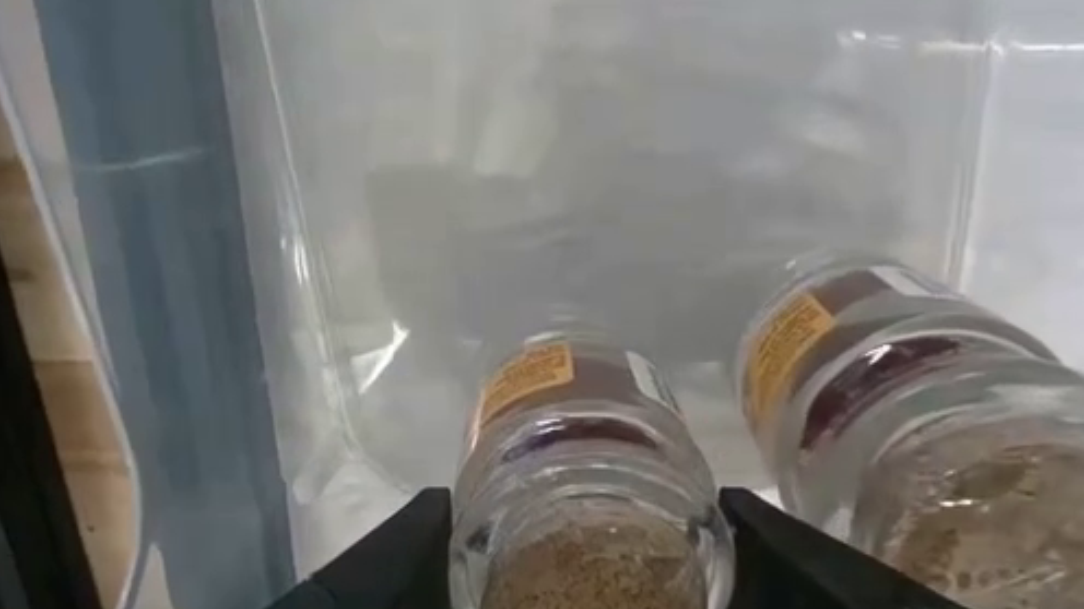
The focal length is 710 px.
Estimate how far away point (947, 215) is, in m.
0.12
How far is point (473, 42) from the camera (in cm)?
12.3
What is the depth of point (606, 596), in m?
0.08
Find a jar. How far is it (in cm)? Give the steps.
Pixel: (595, 540)
Opposite edges: (453, 520), (724, 520)
Size in pixels = 724 − 453 = 271 px
True size ≈ 3.3 cm
Depth = focal length × true size ÷ size in pixels = 710 × 3.3 ÷ 271 = 8.6 cm
